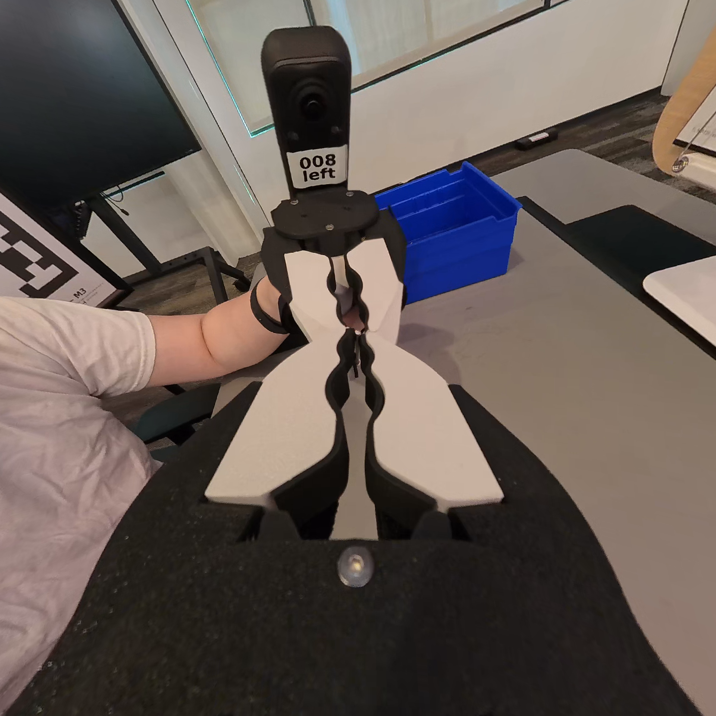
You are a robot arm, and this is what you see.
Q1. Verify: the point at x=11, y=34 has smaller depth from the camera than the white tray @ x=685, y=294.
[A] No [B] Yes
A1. [A] No

